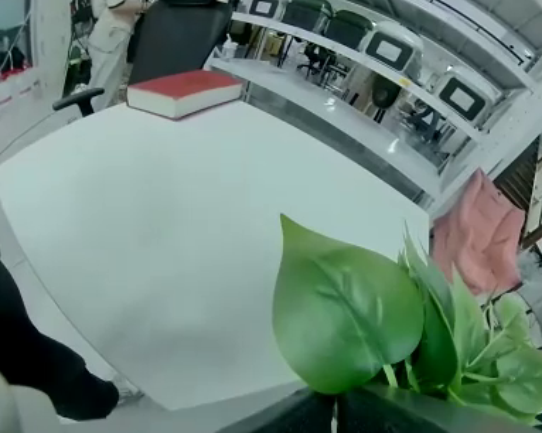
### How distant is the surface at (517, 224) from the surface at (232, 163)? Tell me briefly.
It's about 201.2 cm.

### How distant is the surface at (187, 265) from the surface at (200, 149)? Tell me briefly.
It's about 25.4 cm.

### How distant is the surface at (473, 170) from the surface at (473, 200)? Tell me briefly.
It's about 39.9 cm.

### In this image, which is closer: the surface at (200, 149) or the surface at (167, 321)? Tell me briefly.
The surface at (167, 321) is closest.

